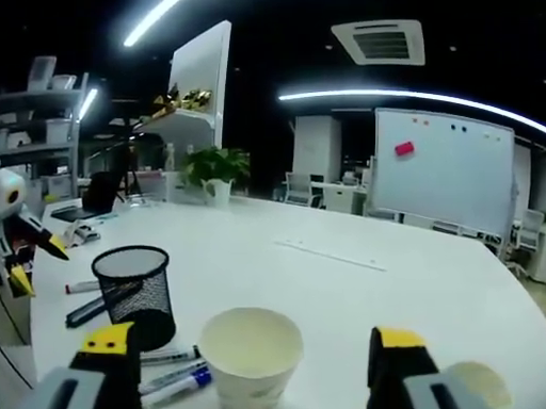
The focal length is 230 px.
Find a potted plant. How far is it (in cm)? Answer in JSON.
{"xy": [211, 168], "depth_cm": 101.8}
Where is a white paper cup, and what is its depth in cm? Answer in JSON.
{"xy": [252, 346], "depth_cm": 13.4}
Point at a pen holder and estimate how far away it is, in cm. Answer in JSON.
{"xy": [147, 285], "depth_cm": 18.9}
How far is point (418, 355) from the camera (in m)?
0.061
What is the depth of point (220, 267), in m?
0.432
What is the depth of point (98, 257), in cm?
20.7
